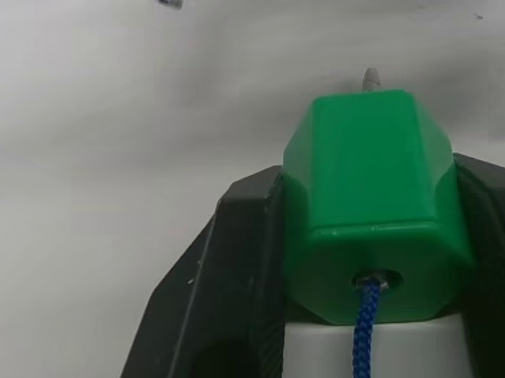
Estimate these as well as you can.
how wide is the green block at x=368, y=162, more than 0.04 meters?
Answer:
No
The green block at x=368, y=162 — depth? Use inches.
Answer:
Approximately 3.2 inches.
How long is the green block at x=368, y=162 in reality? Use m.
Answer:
That's around 0.039 meters.
